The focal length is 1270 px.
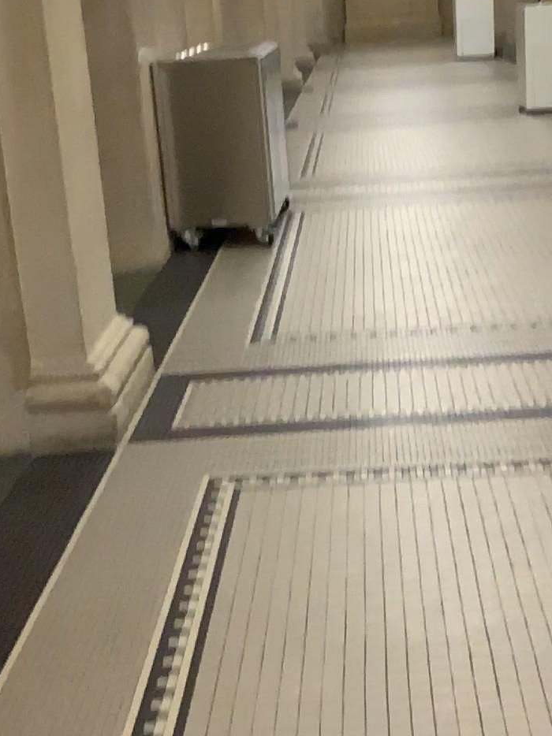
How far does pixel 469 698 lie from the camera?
2471 millimetres

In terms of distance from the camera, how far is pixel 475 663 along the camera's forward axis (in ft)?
8.51

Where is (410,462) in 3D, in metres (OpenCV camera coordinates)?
(0.39, 0.27, 3.69)

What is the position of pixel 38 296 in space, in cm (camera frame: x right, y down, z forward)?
(-74, -22, 400)

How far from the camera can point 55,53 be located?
3.85 metres

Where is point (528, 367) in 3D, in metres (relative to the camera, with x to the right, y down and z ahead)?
(0.89, 0.00, 4.41)

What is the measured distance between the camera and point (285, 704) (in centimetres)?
251

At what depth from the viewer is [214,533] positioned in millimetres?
3311

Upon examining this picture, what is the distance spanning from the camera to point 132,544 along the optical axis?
3.29 meters

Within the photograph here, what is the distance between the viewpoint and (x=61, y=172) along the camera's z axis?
392cm

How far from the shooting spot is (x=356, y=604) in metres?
2.88

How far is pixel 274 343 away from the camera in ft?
16.0
